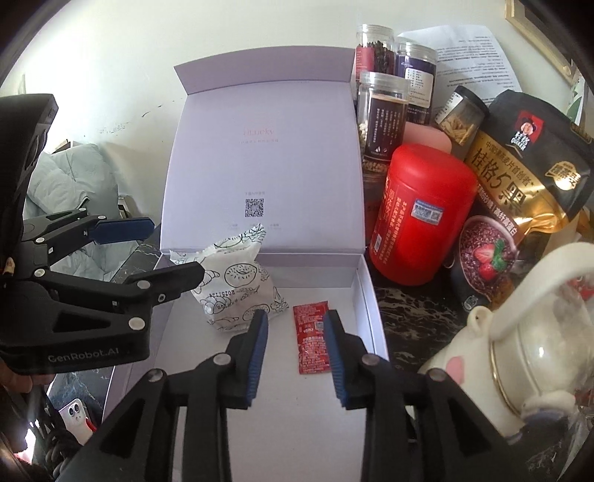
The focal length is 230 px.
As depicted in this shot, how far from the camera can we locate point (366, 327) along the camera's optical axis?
0.198 metres

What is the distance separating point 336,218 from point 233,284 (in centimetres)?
11.8

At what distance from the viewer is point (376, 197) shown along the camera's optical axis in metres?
0.252

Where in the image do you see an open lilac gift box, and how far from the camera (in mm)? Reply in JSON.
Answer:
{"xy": [365, 297], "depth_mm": 206}

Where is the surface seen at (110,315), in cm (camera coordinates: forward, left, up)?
(7.0, 7.8, -2.5)

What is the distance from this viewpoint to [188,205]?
0.748 ft

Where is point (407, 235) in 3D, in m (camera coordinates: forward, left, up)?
(0.215, -0.116, 0.022)

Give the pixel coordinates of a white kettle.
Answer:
[527,334]

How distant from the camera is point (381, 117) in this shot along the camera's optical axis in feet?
0.649

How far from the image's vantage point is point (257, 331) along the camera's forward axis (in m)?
0.096

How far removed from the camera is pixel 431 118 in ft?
0.767

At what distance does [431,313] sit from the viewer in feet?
0.771

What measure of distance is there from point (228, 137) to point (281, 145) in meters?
0.065

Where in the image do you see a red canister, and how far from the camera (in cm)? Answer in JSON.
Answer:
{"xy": [423, 219], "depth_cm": 19.3}

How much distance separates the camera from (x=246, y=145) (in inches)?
8.98

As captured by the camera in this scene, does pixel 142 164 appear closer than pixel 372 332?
No

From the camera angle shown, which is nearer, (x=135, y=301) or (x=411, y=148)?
(x=135, y=301)

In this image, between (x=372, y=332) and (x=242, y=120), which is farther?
(x=242, y=120)

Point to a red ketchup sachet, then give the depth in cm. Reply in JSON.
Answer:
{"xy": [312, 337], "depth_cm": 21.4}

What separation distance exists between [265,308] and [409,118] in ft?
0.974

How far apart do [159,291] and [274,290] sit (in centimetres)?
13.0
